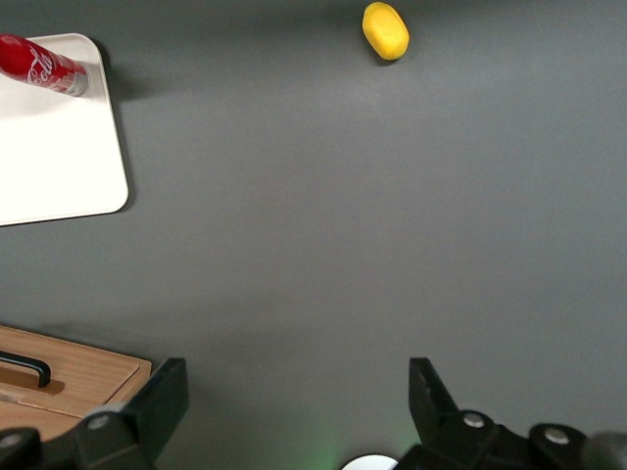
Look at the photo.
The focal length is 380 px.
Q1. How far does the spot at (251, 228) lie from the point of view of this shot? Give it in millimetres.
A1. Maybe 628 millimetres.

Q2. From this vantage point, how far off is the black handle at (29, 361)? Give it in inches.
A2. I'd estimate 20.5 inches.

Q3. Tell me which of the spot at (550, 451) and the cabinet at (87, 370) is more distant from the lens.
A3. The cabinet at (87, 370), it's more distant.

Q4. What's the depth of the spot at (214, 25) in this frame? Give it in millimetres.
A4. Roughly 572 millimetres.

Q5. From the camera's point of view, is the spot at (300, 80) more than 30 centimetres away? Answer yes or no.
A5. yes

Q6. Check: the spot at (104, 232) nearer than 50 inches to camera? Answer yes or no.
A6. yes

